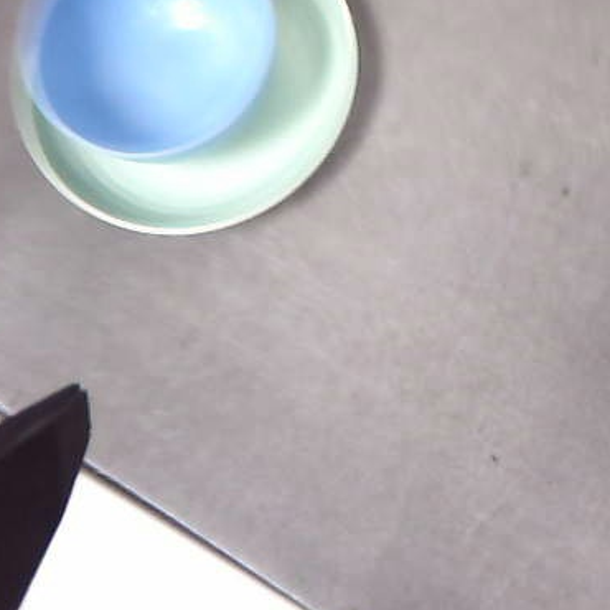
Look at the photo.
**Question:** Before grasping the blue bowl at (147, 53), what lateral and vertical alignment move is needed in cm? Leave out the unit. Positive means left and up.
**Answer:** (12.9, 0.8)

**Question:** Along the approach direction, how far must the gripper still advance to reach the green plate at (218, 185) in cm? Leave out the unit.
**Answer:** 31.2

**Question:** The green plate sits on which side of the fingers, left or right?
**Answer:** left

**Question:** What is the forward (approach-axis) distance from the jaw tips to the blue bowl in cm? Leave out the unit.
**Answer:** 35.4

